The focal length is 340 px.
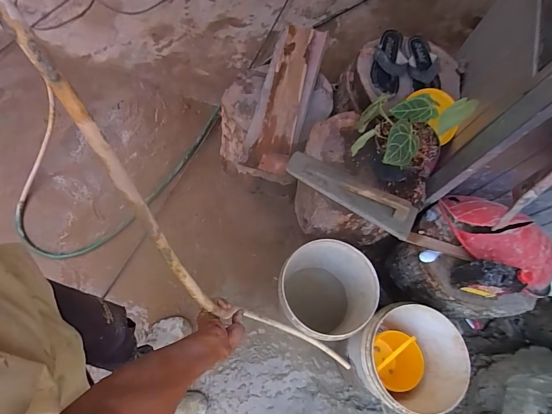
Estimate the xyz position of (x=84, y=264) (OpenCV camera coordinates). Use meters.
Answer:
(-0.768, 0.232, 1.334)

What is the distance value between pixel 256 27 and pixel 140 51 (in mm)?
614

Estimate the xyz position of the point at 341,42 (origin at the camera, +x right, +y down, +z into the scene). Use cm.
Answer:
(35.1, -88.4, 187.5)

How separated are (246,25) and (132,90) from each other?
2.291 ft

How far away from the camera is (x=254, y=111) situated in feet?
4.043

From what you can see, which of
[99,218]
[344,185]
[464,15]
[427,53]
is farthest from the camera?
[464,15]

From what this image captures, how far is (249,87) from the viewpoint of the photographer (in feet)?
4.163

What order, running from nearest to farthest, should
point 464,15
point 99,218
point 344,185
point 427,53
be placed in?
point 344,185
point 427,53
point 99,218
point 464,15

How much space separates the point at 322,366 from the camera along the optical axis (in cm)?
127.7

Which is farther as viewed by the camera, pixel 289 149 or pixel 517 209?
pixel 289 149

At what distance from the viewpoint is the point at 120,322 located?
2.729 feet

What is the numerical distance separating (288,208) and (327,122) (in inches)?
19.43

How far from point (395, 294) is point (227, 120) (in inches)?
35.94

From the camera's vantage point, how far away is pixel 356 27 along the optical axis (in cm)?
189.6

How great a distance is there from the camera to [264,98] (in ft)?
4.017

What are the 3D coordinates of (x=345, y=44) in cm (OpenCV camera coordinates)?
(36.8, -86.8, 186.6)

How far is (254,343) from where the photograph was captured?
1.297 metres

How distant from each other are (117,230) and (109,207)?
11.5cm

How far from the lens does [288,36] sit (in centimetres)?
127.6

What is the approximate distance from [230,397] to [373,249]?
0.823 metres

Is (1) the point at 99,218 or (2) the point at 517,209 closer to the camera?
(2) the point at 517,209

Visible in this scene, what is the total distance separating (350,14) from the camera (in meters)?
1.919

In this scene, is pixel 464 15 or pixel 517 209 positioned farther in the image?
pixel 464 15
